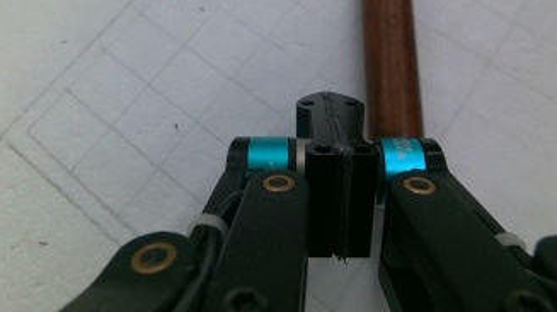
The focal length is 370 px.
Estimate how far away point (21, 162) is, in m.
0.13
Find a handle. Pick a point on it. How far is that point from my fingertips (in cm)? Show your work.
Where the fingertips would meet: pixel (322, 131), depth ≈ 11.4 cm
Handle: pixel (390, 31), depth ≈ 12.6 cm
Ahead = object depth − fingertip depth = 12.6 − 11.4 = 1.2 cm
Right of the fingertips ≈ 2.4 cm
Down from the fingertips ≈ -3.3 cm
Total distance = √(ahead² + right² + down²) = √(1.2² + 2.4² + (-3.3)²) = 4.3 cm
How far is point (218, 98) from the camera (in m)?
0.13
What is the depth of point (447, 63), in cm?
13.1
